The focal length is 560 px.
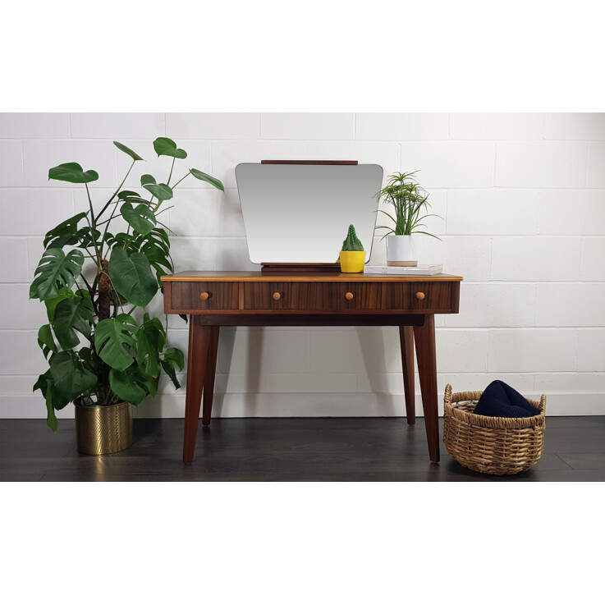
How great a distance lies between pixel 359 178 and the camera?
261cm

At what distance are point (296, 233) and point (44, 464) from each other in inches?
56.5

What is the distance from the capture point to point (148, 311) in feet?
9.01

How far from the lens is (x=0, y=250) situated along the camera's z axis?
2.70m

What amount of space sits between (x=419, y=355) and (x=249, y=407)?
996mm

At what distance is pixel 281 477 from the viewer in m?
2.06

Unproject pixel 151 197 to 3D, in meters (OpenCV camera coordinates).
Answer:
(-0.72, -0.50, 2.65)

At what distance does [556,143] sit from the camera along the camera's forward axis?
271 cm

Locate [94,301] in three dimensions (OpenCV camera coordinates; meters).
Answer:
(-0.89, 0.00, 2.38)

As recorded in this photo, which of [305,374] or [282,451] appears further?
[305,374]

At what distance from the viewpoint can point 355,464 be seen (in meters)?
2.20

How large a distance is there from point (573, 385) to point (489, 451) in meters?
1.06

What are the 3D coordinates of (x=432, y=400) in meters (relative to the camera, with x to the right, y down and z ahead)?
(0.50, 0.38, 2.17)

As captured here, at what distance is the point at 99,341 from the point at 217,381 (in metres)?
0.83

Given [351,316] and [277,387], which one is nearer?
[351,316]

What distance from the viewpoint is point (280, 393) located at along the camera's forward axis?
2801 millimetres

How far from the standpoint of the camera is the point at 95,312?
236cm

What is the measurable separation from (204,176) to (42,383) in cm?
106

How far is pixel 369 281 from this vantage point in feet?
6.94

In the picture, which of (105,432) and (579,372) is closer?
(105,432)

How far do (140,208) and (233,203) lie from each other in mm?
661
